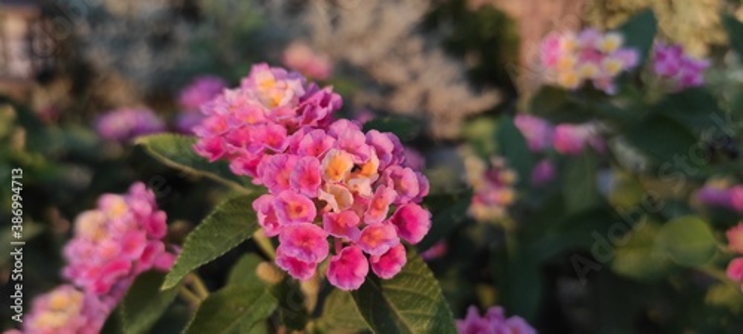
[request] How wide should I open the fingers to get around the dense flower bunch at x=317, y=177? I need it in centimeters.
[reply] 2.9 cm
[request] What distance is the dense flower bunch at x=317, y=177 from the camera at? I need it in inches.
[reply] 11.1 in
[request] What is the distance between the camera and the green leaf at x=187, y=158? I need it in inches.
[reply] 12.7 in
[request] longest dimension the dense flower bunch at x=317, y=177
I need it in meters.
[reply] 0.050 m
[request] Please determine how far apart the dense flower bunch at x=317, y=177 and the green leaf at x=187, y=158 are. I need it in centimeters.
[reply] 5.2 cm
